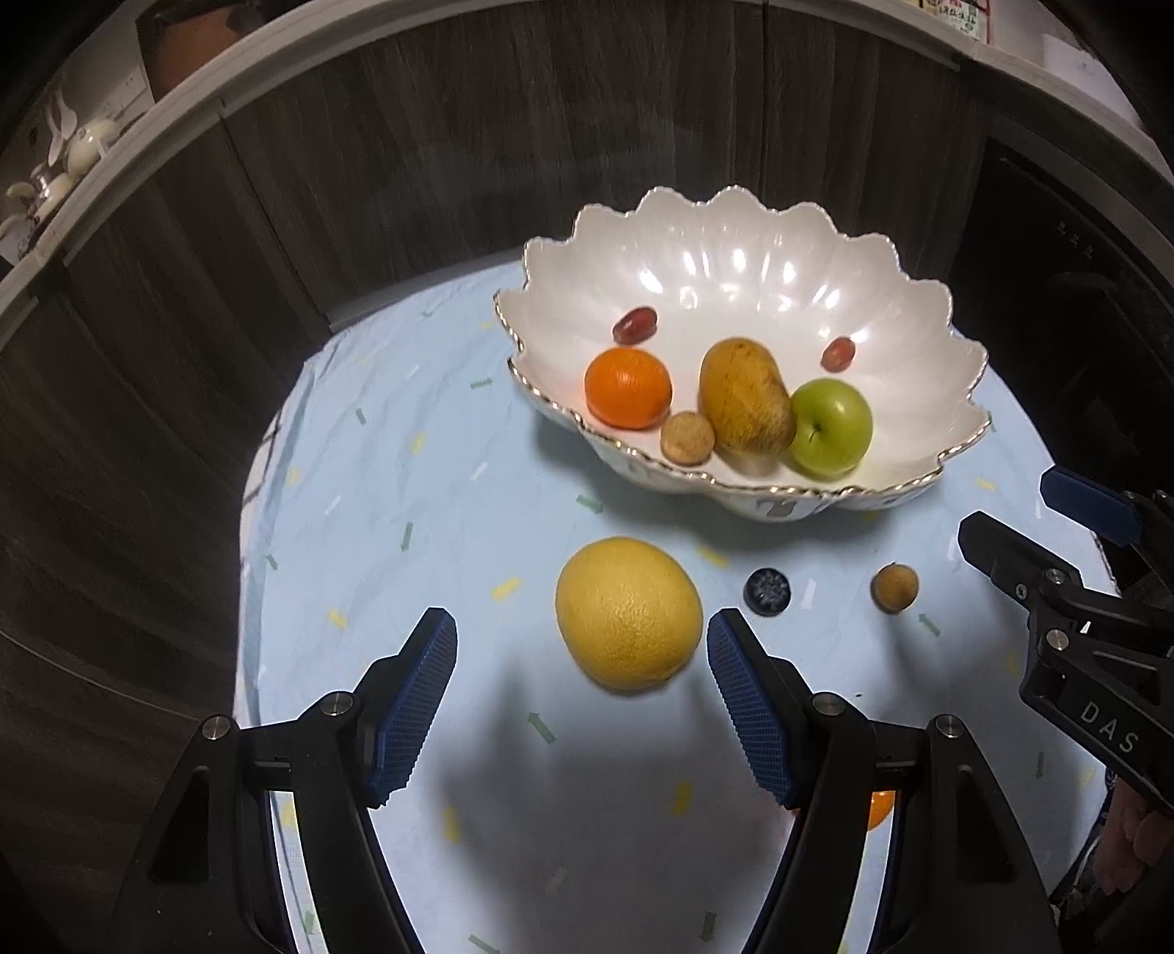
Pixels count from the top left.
I'm about to grab the yellow fruit at 625,601. How wide is it?
A. 0.5 inches
B. 1.0 inches
C. 3.9 inches
D. 2.0 inches
D.
Work out whether the white scalloped bowl or the brown round fruit at 894,588 is the more distant one.
A. the white scalloped bowl
B. the brown round fruit
A.
How far away from the viewer does the yellow fruit at 625,601 sit?
A. 6.0 inches
B. 3.2 inches
A.
